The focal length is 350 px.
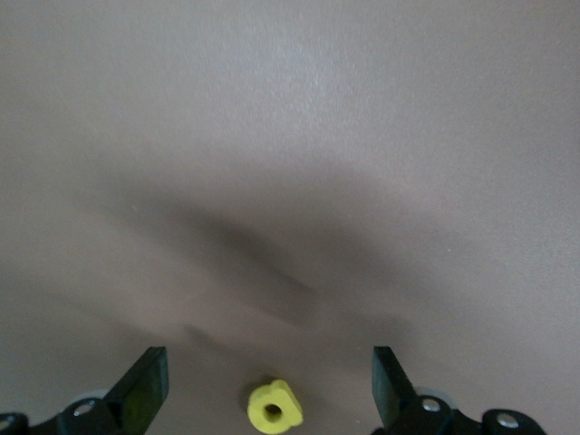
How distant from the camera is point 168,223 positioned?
171 mm

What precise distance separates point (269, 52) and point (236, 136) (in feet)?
0.131

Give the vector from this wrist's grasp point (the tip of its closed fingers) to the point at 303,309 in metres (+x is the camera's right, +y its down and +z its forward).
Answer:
(0.016, -0.017, 0.016)

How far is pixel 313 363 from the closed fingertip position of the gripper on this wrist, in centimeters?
3.3

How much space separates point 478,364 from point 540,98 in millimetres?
136

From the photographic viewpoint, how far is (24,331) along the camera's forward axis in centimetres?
18.3

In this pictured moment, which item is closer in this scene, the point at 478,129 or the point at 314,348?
the point at 478,129

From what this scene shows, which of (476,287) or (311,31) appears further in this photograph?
(476,287)

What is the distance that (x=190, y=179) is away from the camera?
167 millimetres

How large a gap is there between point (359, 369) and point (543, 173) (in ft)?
0.438

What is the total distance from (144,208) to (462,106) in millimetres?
157

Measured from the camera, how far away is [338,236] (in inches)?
6.78

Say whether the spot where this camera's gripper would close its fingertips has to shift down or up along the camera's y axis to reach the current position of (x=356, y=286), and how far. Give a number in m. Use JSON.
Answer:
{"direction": "up", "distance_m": 0.029}

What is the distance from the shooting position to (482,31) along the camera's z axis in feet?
0.503

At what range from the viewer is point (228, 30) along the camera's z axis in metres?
0.154

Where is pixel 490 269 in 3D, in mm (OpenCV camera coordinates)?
(99, 24, 175)

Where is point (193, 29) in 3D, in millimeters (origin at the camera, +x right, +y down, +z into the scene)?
(-44, -85, 154)

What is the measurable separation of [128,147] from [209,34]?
6.3cm

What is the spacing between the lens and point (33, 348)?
7.28 inches

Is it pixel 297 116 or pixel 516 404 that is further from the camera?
pixel 516 404

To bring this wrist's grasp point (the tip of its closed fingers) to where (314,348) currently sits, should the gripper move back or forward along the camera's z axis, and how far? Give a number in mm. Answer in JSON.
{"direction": "forward", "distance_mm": 20}

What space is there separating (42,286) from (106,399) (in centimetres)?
9.7

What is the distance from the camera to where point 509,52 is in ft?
0.509

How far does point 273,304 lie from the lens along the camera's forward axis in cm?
17.9

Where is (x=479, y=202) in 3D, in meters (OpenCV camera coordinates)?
(0.090, -0.009, 0.169)
